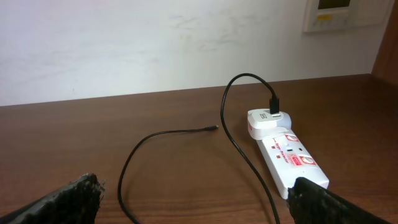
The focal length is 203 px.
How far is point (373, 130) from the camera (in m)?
0.389
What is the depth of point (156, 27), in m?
0.542
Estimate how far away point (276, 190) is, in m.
0.290
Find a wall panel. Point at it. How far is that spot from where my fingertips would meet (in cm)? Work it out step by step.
Where the fingertips would meet: pixel (196, 185), depth ~ 9.5 cm
Wall panel: pixel (336, 12), depth ~ 53.2 cm
Ahead = object depth - fingertip depth = 53.2 - 9.5 = 43.7 cm
Right of the fingertips ~ 37.2 cm
Down from the fingertips ~ -29.7 cm
Distance = sqrt(ahead**2 + right**2 + down**2) = sqrt(43.7**2 + 37.2**2 + (-29.7)**2) = 64.6 cm
